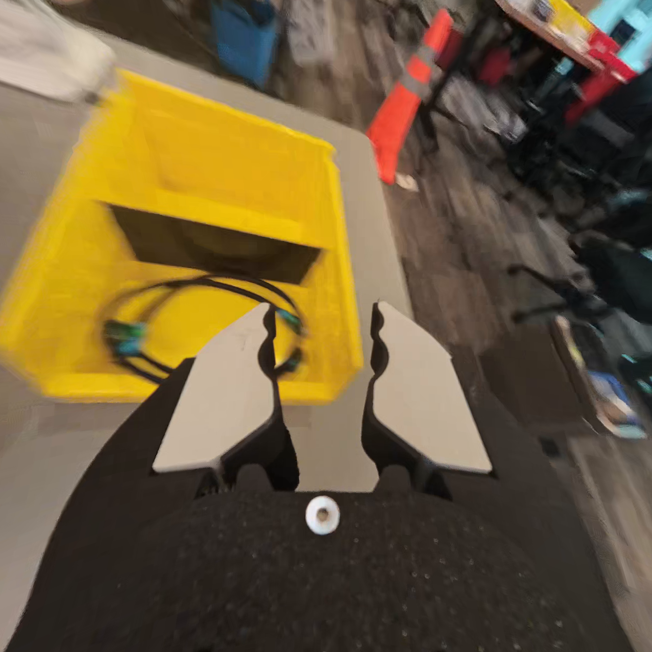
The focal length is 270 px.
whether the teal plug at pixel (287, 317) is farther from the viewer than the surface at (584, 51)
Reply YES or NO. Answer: NO.
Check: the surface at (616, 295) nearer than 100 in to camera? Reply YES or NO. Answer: YES.
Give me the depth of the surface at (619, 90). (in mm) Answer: 1650 mm.
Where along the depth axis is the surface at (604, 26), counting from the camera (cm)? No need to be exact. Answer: 350 cm.
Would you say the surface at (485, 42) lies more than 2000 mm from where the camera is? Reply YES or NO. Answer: YES.
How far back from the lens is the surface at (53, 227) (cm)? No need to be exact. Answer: 18 cm.
